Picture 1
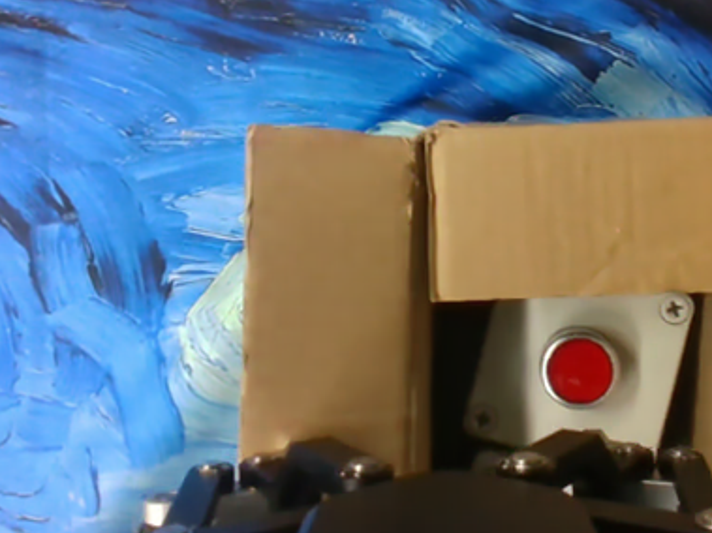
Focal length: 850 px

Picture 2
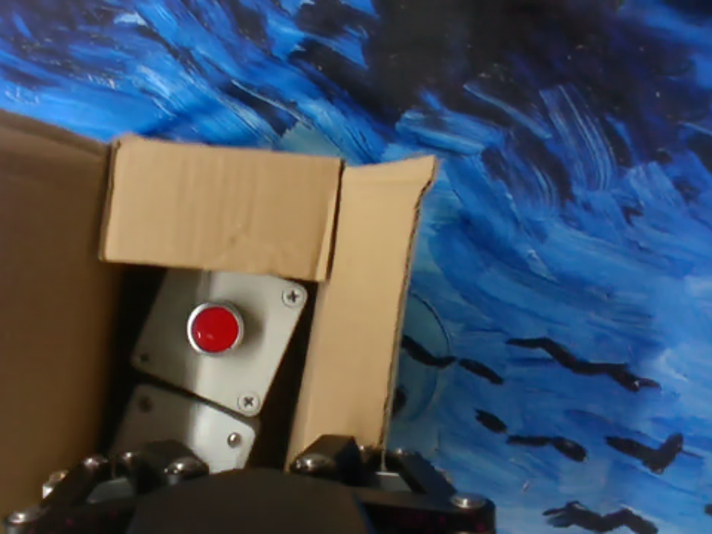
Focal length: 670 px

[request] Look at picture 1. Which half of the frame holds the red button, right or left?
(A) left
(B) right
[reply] (B) right
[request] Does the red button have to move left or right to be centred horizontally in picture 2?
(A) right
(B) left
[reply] (A) right
